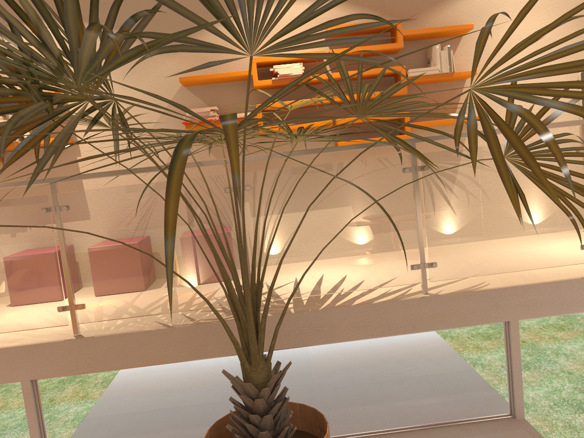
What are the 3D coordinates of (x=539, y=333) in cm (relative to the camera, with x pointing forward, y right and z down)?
(297, 145, 68)

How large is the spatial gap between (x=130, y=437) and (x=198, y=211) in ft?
4.49

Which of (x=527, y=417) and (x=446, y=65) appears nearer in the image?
(x=527, y=417)

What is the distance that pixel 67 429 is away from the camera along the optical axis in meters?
2.89

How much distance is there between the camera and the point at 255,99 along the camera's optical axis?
13.6 ft

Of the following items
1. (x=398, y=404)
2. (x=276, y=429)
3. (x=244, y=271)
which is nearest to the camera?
(x=244, y=271)

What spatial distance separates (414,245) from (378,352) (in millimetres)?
654

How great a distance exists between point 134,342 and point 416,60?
3.08 metres

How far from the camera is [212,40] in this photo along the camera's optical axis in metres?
4.09

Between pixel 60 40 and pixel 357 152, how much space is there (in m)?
2.86

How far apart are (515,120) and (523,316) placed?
47.3 inches

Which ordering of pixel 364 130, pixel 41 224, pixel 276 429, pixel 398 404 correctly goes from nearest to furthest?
pixel 276 429
pixel 41 224
pixel 398 404
pixel 364 130

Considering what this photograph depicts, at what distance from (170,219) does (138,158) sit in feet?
12.2

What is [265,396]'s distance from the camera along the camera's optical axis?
2.15 m

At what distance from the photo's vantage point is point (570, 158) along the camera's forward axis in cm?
287

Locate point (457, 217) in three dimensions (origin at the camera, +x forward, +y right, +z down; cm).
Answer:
(287, 94, -1)

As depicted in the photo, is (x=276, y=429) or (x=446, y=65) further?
(x=446, y=65)

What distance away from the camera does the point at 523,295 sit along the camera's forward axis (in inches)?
114

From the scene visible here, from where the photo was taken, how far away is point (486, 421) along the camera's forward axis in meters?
2.99

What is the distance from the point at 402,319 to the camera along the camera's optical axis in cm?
288

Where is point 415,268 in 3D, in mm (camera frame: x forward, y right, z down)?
(2879, 703, 284)

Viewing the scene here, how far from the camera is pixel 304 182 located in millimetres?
2808

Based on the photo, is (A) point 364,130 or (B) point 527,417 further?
(A) point 364,130
